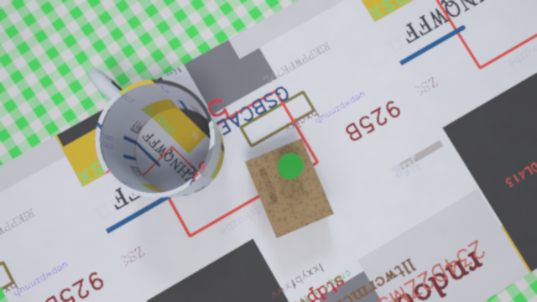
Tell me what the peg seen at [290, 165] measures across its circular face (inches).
0.7
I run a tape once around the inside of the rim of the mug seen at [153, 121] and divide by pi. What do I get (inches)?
2.9
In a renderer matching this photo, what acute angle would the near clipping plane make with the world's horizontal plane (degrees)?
6
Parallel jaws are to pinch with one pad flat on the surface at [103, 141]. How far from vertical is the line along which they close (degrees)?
89
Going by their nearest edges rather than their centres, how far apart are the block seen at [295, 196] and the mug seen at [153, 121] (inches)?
0.8
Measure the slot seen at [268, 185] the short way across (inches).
0.2
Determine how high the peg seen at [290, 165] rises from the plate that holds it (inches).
0.8
